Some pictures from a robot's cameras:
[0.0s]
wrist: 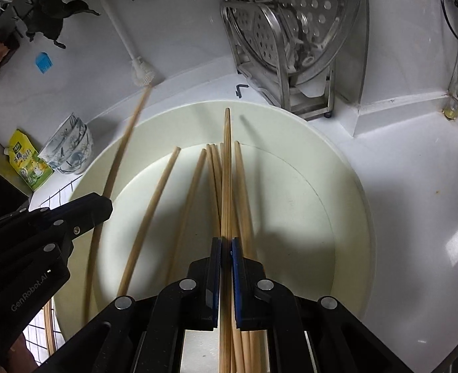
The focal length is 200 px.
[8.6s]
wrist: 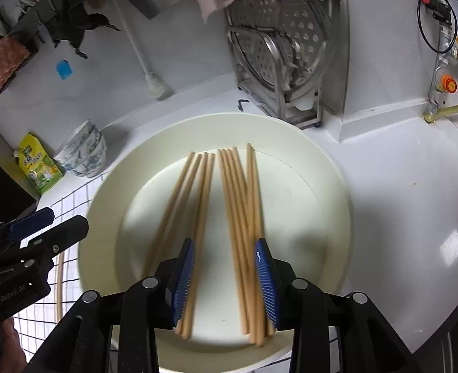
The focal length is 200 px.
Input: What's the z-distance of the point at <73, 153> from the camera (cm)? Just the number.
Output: 30.9
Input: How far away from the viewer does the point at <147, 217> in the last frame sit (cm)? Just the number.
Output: 25.4
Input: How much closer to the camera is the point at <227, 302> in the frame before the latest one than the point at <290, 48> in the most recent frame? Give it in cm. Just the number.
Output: 10.4
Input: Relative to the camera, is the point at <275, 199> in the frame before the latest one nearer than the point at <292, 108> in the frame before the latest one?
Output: yes
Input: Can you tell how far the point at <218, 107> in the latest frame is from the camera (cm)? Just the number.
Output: 42.5
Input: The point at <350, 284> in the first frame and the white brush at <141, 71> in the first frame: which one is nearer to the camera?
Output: point at <350, 284> in the first frame
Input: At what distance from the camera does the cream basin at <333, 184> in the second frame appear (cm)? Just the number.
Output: 17.5
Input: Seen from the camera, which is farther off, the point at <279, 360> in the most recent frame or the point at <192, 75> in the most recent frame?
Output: point at <192, 75> in the most recent frame
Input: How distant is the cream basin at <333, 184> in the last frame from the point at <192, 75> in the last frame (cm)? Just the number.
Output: 39.2
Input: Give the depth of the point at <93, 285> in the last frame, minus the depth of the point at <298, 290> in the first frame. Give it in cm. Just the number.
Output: 2.2
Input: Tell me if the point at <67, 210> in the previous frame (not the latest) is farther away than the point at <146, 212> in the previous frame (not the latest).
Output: no
